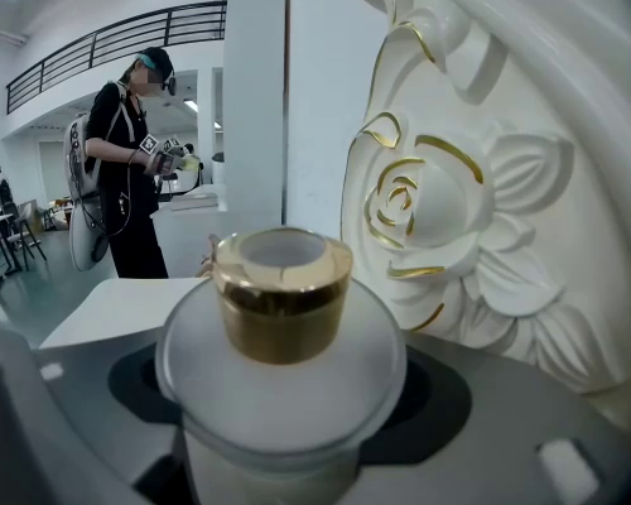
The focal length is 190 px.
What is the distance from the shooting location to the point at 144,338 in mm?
63

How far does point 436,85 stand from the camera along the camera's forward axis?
0.071 meters

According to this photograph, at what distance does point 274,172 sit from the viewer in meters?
0.804

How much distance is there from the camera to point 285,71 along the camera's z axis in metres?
0.613

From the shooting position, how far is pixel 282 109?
687 millimetres

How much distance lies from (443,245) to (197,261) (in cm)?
105.0

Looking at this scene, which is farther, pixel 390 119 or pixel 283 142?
pixel 283 142

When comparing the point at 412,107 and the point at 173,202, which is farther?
the point at 173,202

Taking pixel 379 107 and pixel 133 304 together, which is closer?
pixel 379 107

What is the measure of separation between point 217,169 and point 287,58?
1751mm

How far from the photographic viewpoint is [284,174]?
0.820 meters

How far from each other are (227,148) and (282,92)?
0.344 metres

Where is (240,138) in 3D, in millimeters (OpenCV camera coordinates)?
(-314, -496, 698)

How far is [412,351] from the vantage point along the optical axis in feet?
0.259

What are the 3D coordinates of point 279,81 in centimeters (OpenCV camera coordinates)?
(-12.8, -73.2, 62.7)

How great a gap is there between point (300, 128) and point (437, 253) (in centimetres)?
57.7

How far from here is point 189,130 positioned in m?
2.624

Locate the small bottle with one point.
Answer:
[282, 296]
